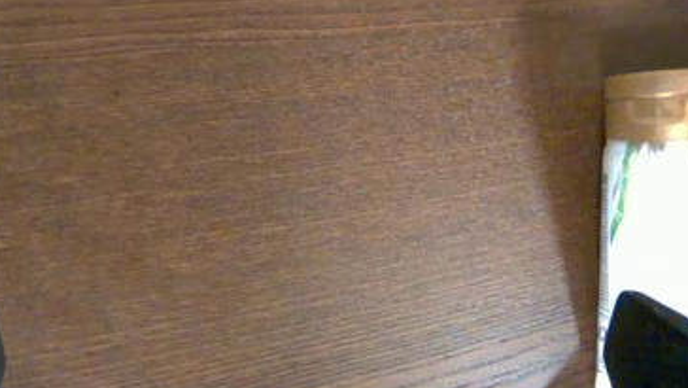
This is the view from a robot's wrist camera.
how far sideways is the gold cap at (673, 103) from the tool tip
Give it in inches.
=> 5.6 right
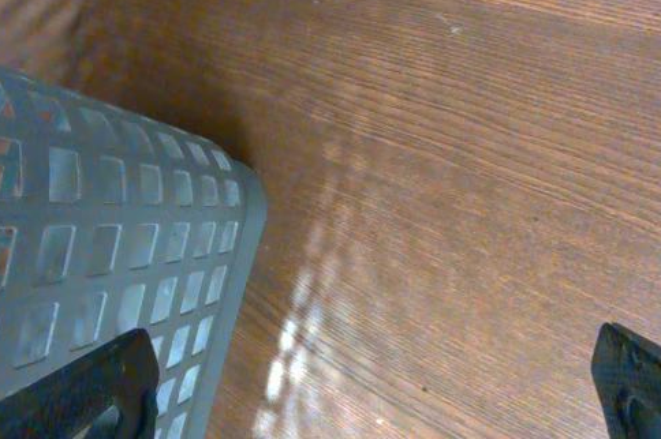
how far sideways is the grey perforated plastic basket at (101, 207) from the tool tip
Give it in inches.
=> 4.9 left
